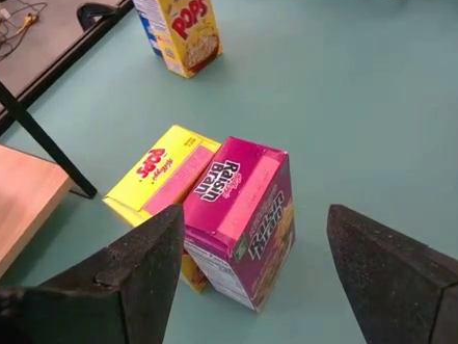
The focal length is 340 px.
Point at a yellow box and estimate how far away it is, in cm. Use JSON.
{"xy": [180, 15], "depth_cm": 39.7}
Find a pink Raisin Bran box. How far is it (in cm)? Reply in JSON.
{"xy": [238, 204], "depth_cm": 18.4}
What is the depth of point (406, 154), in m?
0.324
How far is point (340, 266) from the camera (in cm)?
9.7
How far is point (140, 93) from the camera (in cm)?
46.2
